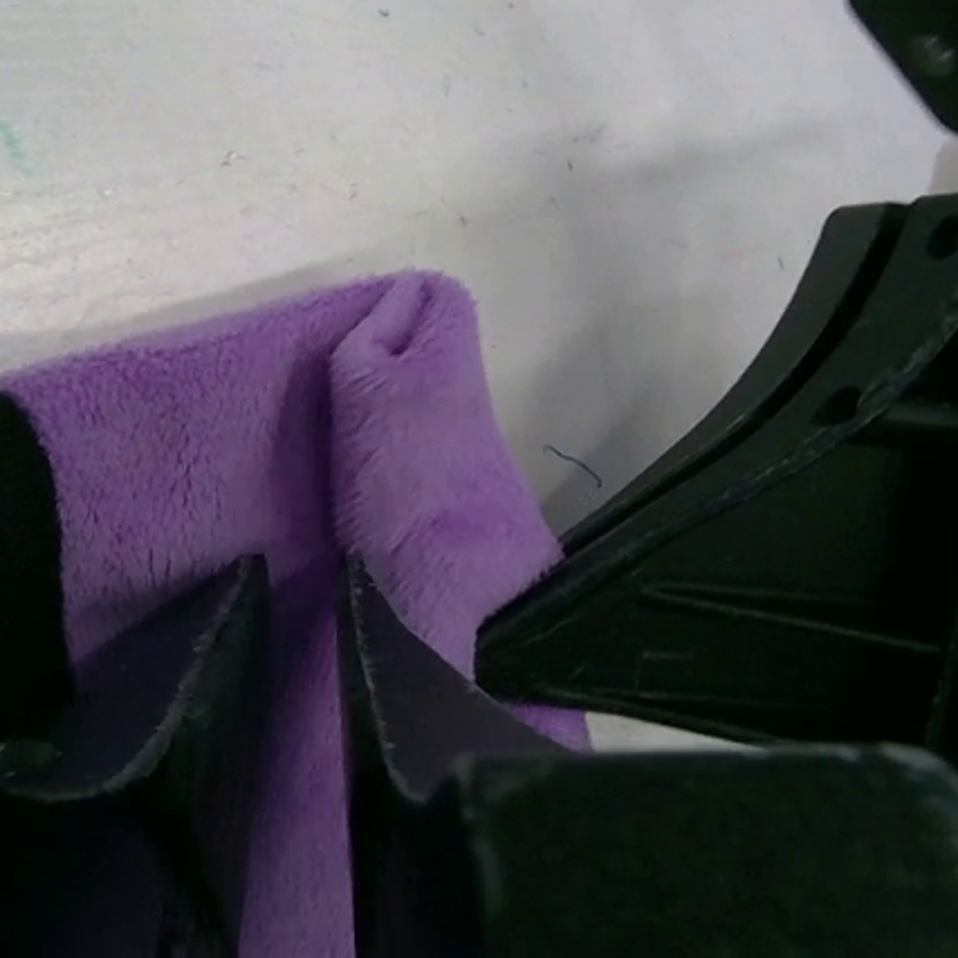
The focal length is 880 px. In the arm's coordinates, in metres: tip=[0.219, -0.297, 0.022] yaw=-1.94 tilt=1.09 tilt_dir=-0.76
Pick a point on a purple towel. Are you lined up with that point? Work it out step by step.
Purple towel: pixel (304, 431)
Spot straight below the gripper: (277, 569)
Offset right in the picture ≈ 0.004 m
Offset up in the picture ≈ 0.025 m
Picture right, in the arm's axes = (cos(yaw), sin(yaw)) = (cos(-1.94), sin(-1.94)) = (-0.361, -0.933)
Picture up, in the arm's axes = (-sin(yaw), cos(yaw)) = (0.933, -0.361)
Move = offset right × picture right + offset up × picture up = 0.004 × (-0.361, -0.933) + 0.025 × (0.933, -0.361) = (0.022, -0.013) m
New position = tip + move = (0.219, -0.297) + (0.022, -0.013) = (0.241, -0.310) m
Distance to move = √(0.022² + (-0.013)²) = 0.026 m
Lined up (within 0.02 m)? 0.026 ≥ 0.02, so no
